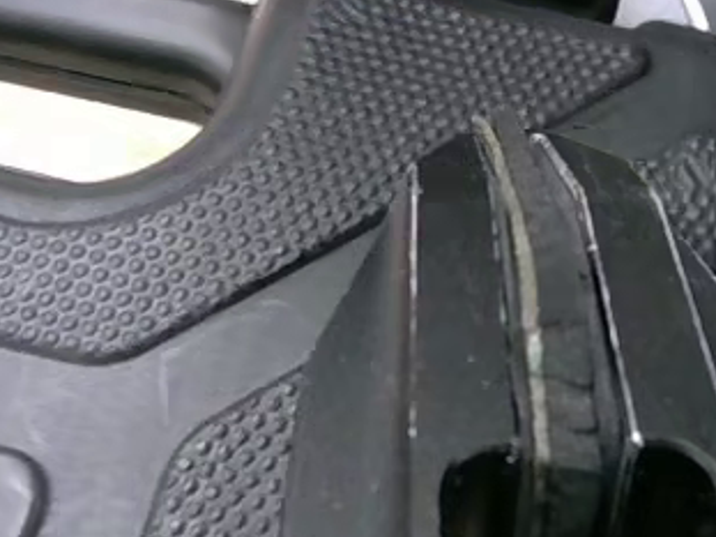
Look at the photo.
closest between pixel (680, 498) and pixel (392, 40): pixel (680, 498)
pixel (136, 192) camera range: 0.10 meters
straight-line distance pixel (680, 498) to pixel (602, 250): 0.02 meters
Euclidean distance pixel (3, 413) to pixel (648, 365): 0.06 meters
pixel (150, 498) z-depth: 0.08 meters
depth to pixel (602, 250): 0.07 meters
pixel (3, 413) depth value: 0.09 meters
